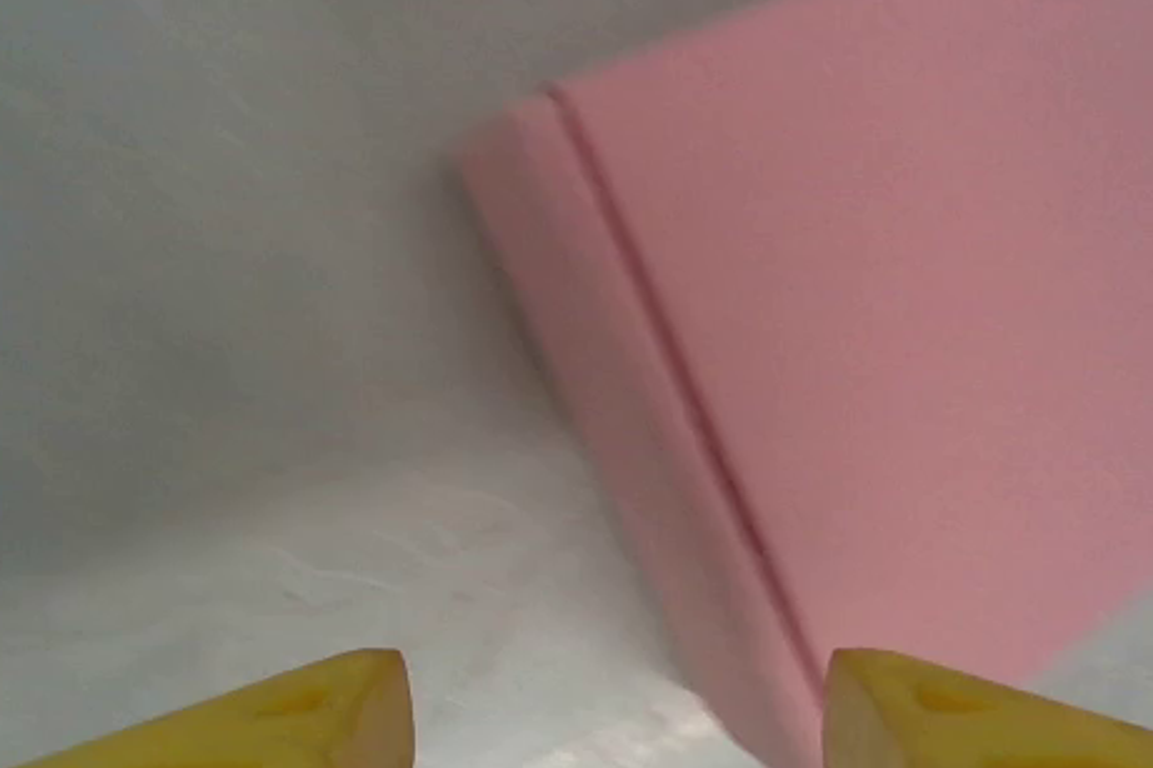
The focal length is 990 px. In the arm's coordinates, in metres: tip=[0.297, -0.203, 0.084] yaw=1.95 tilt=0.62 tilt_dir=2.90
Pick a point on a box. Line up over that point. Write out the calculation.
Box: pixel (999, 283)
Where the gripper would land: (453, 577)
Offset right in the image ≈ 0.068 m
Offset up in the image ≈ 0.043 m
Image right, in the arm's axes = (cos(yaw), sin(yaw)) = (cos(1.95), sin(1.95)) = (-0.370, 0.929)
Image up, in the arm's axes = (-sin(yaw), cos(yaw)) = (-0.929, -0.370)
Move = offset right × image right + offset up × image up = 0.068 × (-0.370, 0.929) + 0.043 × (-0.929, -0.370) = (-0.065, 0.047) m
New position = tip + move = (0.297, -0.203) + (-0.065, 0.047) = (0.232, -0.156) m
Length of the move = √((-0.065)² + 0.047²) = 0.080 m
Lined up before the move (within 0.02 m)? 0.080 ≥ 0.02, so no
